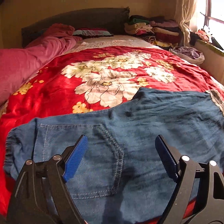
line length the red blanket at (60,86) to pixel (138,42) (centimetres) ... 100.0
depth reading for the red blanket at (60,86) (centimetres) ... 24.4
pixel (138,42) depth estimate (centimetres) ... 89.1
